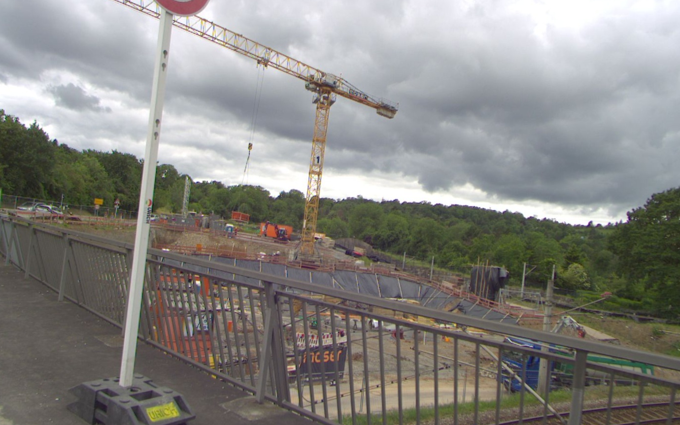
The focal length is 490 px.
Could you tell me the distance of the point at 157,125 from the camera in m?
3.13

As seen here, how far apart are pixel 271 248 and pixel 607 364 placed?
2085 inches

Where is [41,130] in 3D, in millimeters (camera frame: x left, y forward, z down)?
(38856, 61438, -10204)

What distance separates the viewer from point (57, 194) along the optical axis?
67.5 meters

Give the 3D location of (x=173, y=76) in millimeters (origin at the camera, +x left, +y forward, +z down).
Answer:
(1112, 3217, -871)

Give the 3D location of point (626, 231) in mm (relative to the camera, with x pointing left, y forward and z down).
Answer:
(-44254, 78394, 2894)

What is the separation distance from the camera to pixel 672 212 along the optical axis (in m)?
82.2

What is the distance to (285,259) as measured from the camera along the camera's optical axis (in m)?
70.3

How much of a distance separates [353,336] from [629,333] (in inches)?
1593

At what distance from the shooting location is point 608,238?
266 ft

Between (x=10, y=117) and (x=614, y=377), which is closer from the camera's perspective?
(x=614, y=377)

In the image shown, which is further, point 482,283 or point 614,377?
point 482,283

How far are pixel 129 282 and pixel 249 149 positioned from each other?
64.9 m

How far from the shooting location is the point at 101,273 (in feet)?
19.5

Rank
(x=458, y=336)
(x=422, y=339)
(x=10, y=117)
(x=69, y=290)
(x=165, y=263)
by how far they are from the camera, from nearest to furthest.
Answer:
(x=165, y=263) → (x=69, y=290) → (x=422, y=339) → (x=458, y=336) → (x=10, y=117)

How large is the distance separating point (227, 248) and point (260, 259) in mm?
5771

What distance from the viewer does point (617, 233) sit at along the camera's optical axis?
81.1m

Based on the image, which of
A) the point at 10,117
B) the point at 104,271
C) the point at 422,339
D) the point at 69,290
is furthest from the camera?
the point at 10,117

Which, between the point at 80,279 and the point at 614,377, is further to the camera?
the point at 614,377

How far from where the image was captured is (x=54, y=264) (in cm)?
766

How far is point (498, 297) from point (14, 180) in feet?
204

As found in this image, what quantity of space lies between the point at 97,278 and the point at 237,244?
2707 inches

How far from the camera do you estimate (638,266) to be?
7870cm
